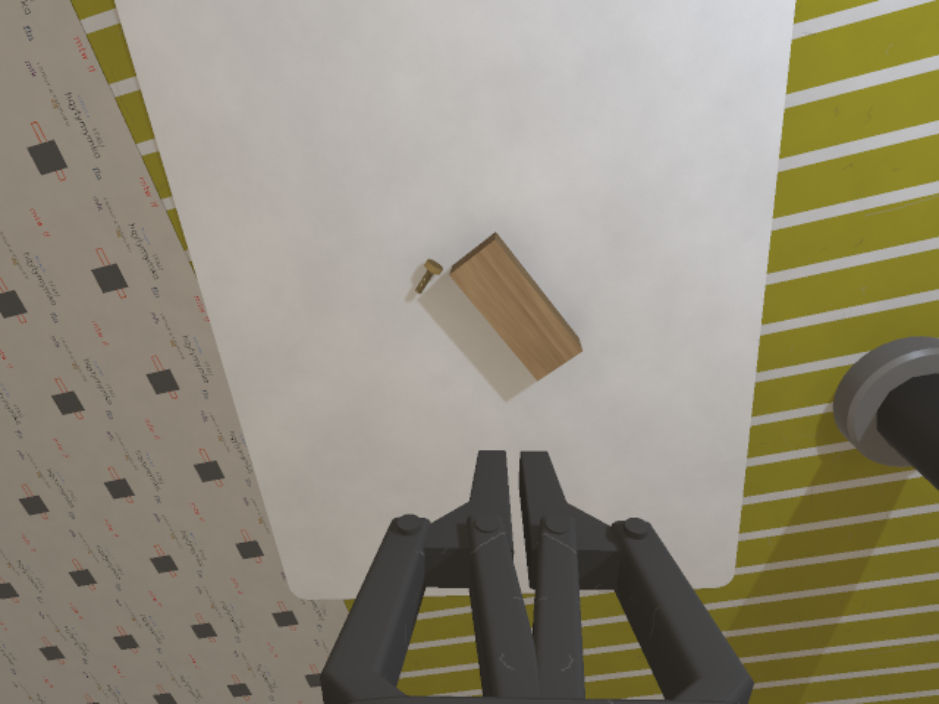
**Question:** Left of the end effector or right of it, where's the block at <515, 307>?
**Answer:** right

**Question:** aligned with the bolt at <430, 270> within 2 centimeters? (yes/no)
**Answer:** No.

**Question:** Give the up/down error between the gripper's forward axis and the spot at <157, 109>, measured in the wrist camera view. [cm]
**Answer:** up 7.0

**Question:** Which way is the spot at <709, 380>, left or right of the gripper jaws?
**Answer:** right

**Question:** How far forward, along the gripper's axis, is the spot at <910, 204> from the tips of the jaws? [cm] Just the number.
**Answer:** 24.3

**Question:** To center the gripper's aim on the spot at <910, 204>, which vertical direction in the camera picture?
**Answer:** up

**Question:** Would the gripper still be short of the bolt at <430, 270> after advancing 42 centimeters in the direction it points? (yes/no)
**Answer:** No.

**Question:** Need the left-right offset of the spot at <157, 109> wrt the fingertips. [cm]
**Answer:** left 20.1

